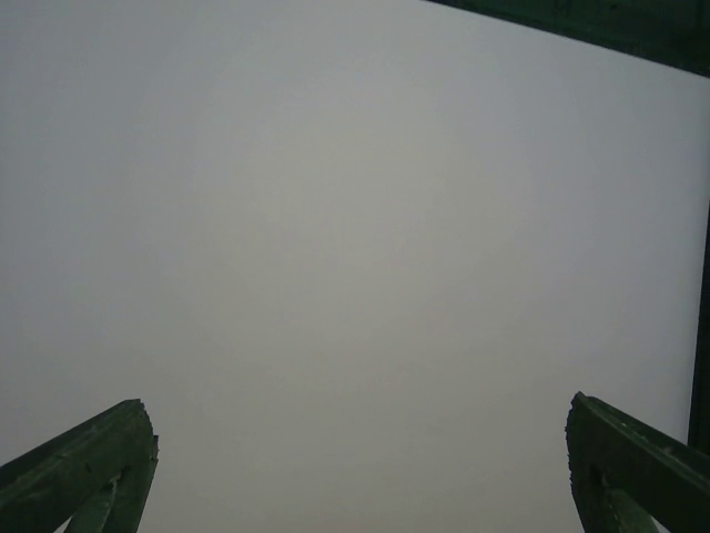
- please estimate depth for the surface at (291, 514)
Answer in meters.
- The surface at (291, 514) sits about 0.629 m away.
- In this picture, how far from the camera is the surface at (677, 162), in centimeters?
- The camera is 79.2 cm from the surface at (677, 162).
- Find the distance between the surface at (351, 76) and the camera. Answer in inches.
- About 24.5 in.
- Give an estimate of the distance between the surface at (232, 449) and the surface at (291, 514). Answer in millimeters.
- About 136 mm, straight-line.
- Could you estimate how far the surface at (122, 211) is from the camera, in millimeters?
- Around 552 mm.
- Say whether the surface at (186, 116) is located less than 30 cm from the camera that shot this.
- No
